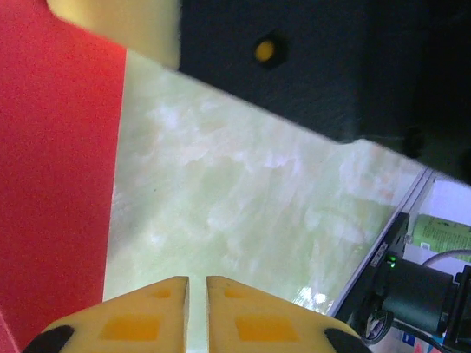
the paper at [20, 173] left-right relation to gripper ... left
